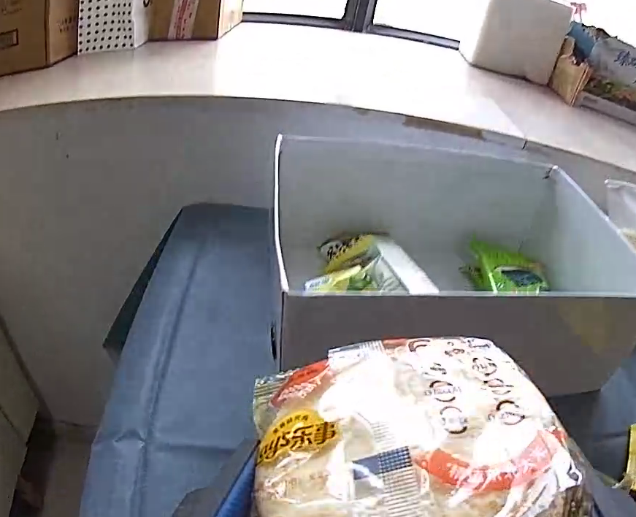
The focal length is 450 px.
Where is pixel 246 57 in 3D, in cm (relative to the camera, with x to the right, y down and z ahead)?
(-11.2, -28.7, 59.3)

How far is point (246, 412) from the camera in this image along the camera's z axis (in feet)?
0.998

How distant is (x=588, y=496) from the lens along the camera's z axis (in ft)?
0.218

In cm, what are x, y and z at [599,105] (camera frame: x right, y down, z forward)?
(51.0, -31.5, 69.8)

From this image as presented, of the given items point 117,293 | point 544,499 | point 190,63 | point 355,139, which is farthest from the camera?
point 117,293

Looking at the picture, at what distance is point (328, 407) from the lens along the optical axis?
0.320 feet

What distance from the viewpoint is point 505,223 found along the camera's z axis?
45.3 centimetres

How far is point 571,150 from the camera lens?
46.3 cm

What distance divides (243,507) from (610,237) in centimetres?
38.2

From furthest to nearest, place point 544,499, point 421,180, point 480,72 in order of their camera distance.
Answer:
point 480,72, point 421,180, point 544,499

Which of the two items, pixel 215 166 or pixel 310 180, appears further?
pixel 215 166

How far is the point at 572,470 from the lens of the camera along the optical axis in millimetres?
73

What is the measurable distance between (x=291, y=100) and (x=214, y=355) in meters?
0.265

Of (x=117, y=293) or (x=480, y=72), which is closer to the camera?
(x=117, y=293)

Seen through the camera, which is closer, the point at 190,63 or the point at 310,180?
the point at 310,180

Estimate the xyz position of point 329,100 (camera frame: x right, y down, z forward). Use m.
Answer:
(0.007, -0.168, 0.457)

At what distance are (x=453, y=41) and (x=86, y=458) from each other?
4.026 ft

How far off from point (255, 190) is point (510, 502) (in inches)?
18.55

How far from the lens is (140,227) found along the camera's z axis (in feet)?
1.765

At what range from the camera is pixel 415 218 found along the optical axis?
0.445 metres

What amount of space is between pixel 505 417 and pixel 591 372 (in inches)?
11.72

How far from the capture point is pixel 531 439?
0.081m

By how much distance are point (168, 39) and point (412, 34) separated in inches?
20.41
